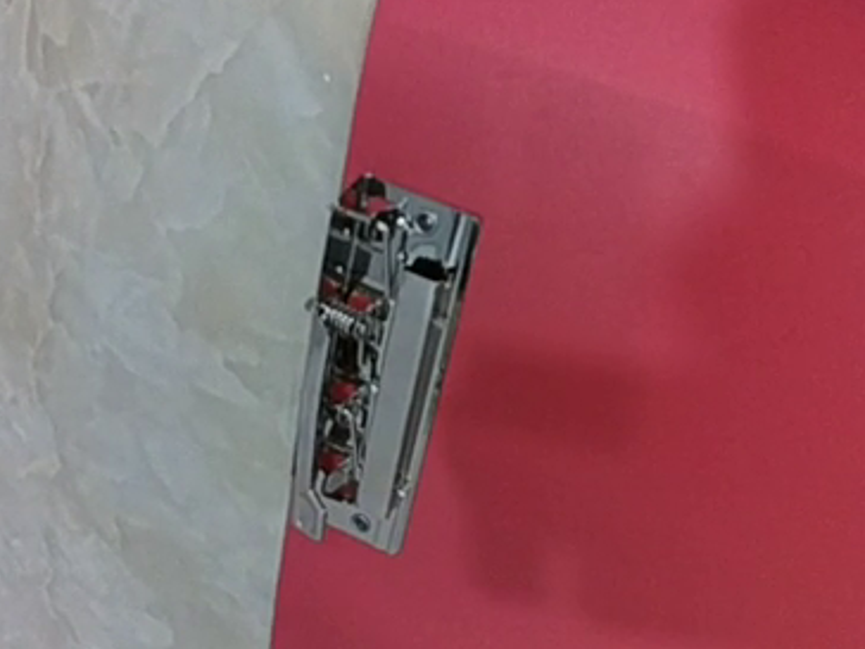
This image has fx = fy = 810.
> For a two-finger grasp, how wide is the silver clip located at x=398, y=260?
3.1cm
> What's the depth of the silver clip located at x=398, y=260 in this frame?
17.5cm
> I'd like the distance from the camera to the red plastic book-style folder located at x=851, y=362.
15.6cm
